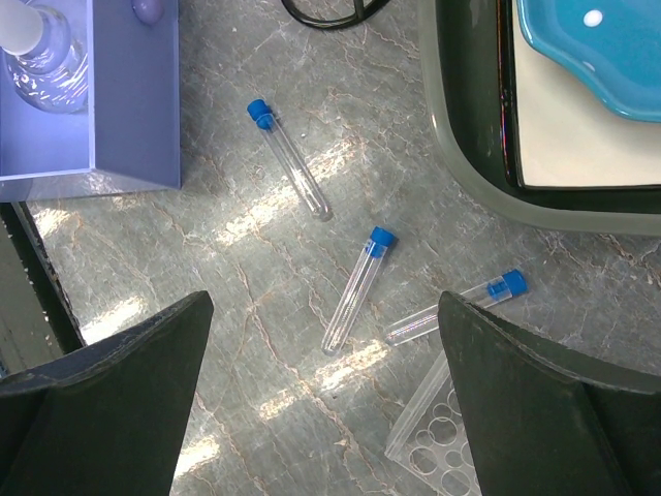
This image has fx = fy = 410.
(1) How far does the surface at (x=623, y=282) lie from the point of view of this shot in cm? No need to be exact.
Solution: Its depth is about 21 cm.
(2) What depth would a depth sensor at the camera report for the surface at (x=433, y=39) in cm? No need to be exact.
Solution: It's about 18 cm away.
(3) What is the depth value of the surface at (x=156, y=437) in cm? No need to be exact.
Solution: Somewhere near 10 cm.
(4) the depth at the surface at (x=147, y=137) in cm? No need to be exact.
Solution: I'd say 25 cm.
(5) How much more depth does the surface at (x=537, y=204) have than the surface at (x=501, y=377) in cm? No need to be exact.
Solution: It's 9 cm farther away.
